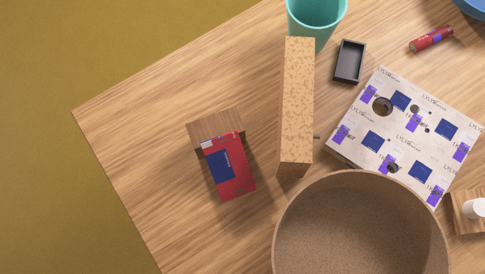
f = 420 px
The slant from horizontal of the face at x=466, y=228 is 0 deg.
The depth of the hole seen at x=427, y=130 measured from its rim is 9 mm.
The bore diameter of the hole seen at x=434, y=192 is 8 mm.
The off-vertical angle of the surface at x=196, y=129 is 90 deg.
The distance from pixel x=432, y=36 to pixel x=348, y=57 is 138 mm.
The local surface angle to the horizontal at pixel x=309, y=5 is 83 deg.
